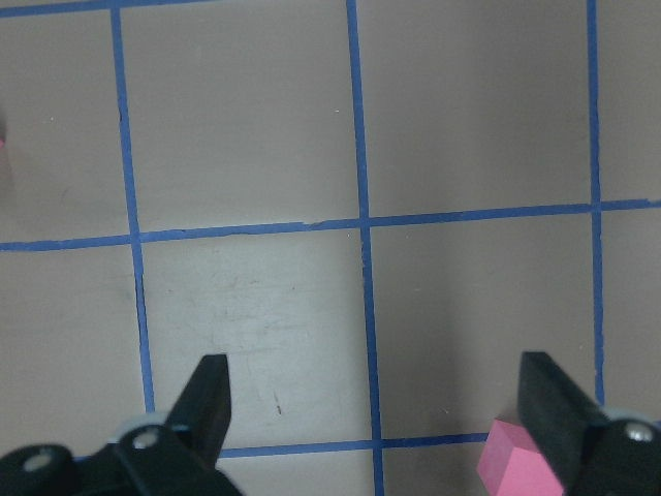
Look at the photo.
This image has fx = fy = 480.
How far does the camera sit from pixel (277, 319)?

0.507m

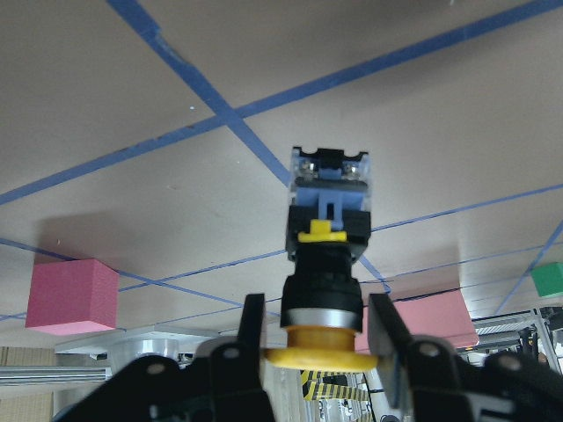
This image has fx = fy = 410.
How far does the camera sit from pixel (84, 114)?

0.206m

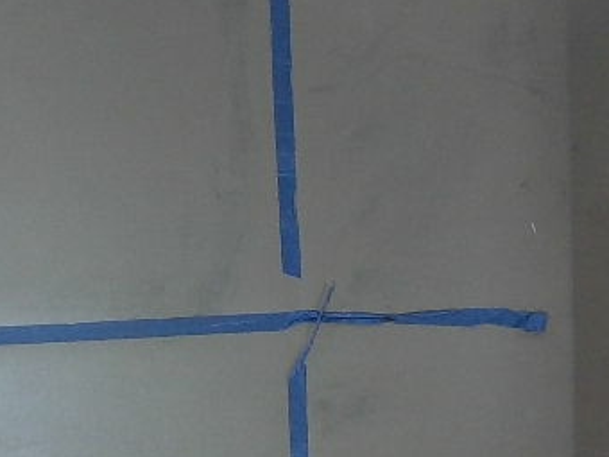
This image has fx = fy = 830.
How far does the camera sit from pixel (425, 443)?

0.446m

